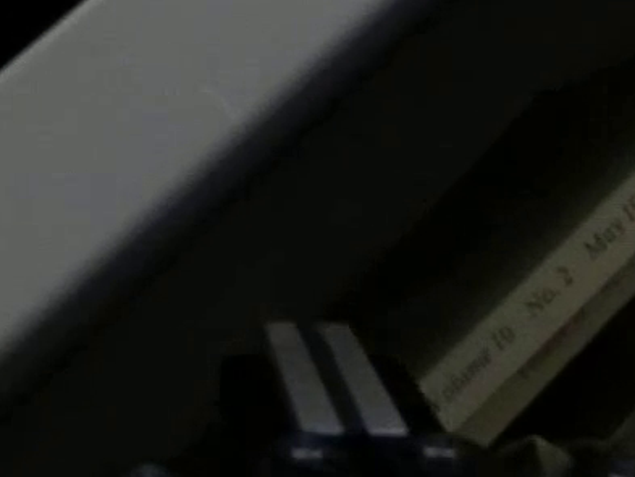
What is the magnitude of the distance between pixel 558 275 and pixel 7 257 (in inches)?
4.34

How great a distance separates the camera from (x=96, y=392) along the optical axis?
41.9cm

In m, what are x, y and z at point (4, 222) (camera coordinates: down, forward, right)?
(-0.002, 0.117, -0.034)

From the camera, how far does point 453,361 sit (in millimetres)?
192

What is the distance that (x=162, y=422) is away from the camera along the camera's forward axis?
0.424 metres

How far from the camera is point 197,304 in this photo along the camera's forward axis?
1.429 feet

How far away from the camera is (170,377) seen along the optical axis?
16.86 inches

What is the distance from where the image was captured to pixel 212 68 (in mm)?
128

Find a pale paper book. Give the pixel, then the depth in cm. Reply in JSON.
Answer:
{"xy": [634, 206], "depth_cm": 20.6}

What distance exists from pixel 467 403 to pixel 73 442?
0.255m

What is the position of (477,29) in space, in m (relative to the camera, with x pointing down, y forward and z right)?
(-0.088, 0.492, 0.065)

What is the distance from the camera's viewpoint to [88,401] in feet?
1.369

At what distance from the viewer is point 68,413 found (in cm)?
41.4
